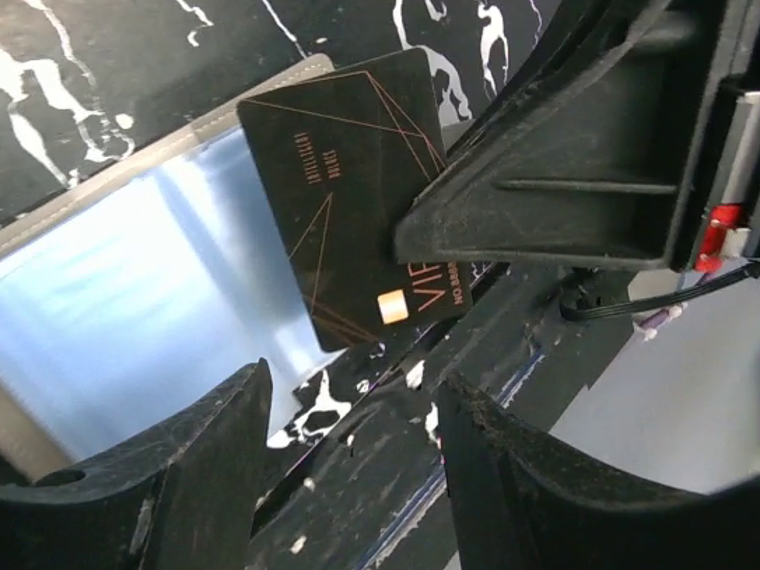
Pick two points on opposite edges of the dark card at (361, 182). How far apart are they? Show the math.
Real span ≈ 7.9 cm
Edges: (329, 75), (404, 323)
Apparent span = √((404 - 329)² + (323 - 75)²) = 259 px
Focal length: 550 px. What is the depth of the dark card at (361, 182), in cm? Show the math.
Depth = focal length × real span / apparent span = 550 × 7.9 / 259 = 16.8 cm
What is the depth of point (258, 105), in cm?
14.6
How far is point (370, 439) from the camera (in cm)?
25.8
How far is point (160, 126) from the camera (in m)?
0.173
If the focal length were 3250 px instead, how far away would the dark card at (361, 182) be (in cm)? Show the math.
Depth = focal length × real span / apparent span = 3250 × 7.9 / 259 = 99.1 cm
